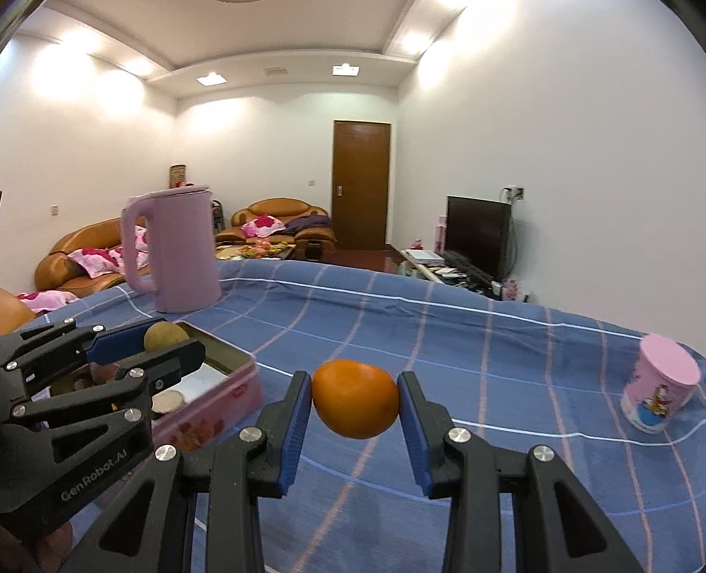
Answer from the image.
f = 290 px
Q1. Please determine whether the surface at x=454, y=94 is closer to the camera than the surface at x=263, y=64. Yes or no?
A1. yes

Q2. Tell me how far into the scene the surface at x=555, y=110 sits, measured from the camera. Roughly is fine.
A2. About 1.0 m from the camera.

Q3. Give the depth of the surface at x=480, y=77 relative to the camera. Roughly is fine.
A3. Looks like 1.6 m.

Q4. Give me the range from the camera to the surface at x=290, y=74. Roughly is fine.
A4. Looks like 3.4 m.

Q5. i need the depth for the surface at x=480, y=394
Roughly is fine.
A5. Depth: 0.3 m.

